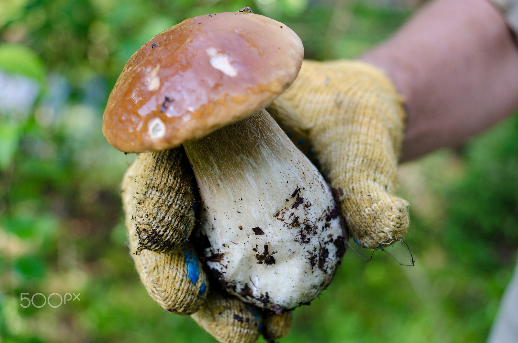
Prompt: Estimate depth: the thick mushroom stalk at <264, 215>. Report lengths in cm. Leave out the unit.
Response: 20.6

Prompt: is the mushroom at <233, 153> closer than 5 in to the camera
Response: No

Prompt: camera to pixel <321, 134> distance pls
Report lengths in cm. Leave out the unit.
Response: 24.7

